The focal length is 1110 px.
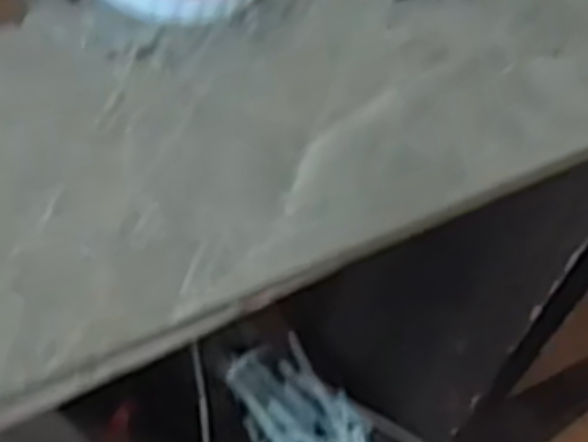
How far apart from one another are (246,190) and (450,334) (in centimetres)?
67.2

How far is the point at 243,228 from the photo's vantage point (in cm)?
40.1

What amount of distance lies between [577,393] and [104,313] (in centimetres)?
89.7

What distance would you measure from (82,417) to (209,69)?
0.79 meters

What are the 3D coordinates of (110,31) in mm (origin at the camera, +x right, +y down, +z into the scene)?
(-77, -79, 455)

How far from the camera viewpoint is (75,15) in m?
0.46

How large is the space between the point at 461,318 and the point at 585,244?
0.769 feet

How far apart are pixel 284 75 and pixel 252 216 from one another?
7.4 centimetres

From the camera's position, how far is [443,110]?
0.46m

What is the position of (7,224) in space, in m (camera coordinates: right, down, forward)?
(-0.102, 0.001, 0.386)

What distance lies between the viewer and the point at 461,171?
0.45 m

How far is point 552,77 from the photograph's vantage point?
18.88 inches

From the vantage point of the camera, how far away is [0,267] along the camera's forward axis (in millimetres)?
376

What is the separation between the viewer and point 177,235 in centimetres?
39.7

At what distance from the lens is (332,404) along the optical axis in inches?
45.42

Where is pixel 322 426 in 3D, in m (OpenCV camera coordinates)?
(0.027, 0.210, 1.160)

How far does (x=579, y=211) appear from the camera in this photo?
815 mm
